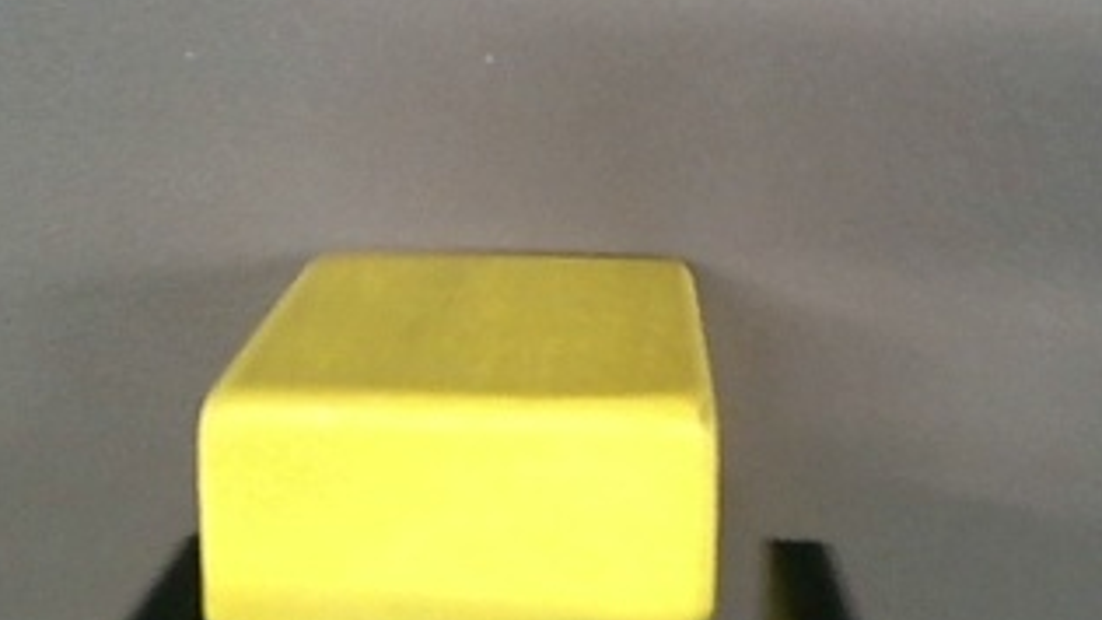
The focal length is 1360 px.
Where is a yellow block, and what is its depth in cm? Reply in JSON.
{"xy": [453, 446], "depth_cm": 12.9}
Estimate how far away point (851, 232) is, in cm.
17.6
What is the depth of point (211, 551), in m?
0.129
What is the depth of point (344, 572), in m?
0.130
